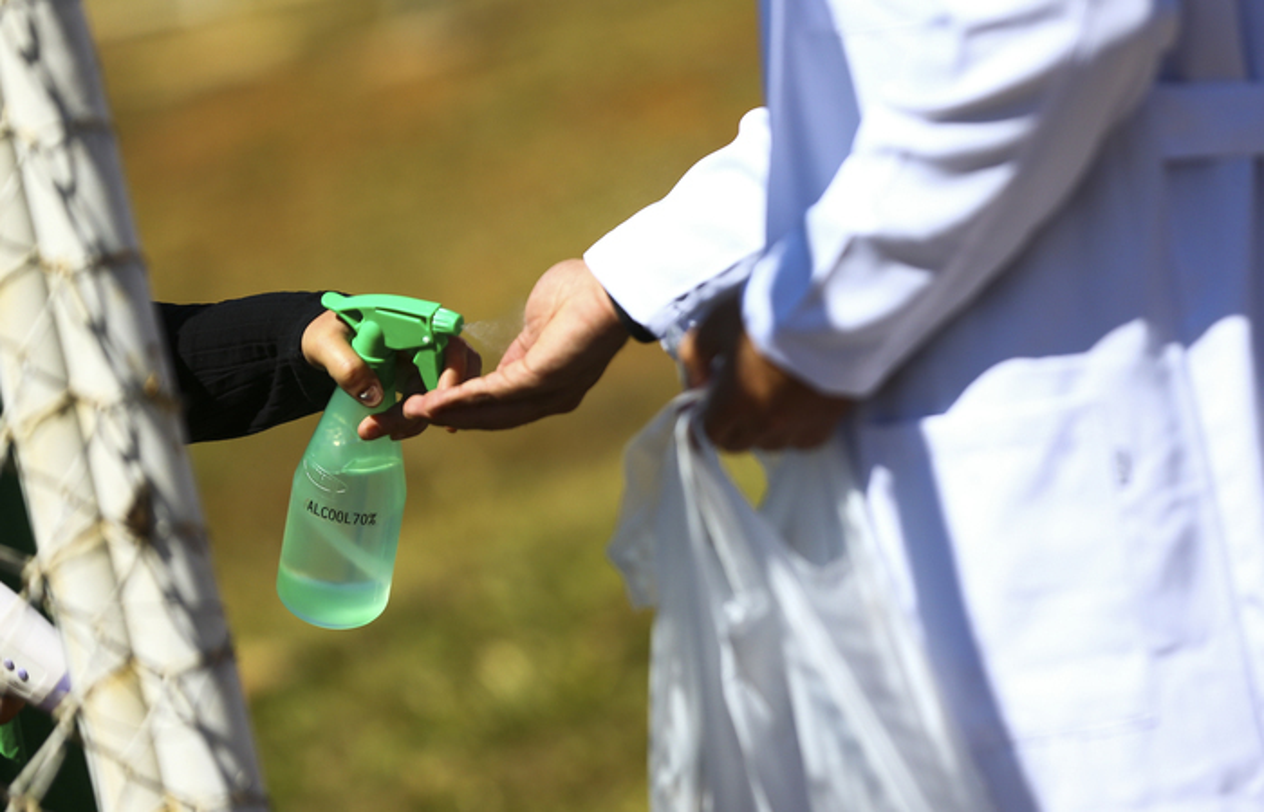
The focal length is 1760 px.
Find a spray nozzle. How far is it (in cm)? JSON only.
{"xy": [398, 331], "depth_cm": 130.6}
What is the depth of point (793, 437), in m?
1.157
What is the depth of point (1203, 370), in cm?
112.6
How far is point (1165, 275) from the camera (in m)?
1.121
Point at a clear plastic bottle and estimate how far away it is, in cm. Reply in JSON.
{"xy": [356, 470], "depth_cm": 135.0}
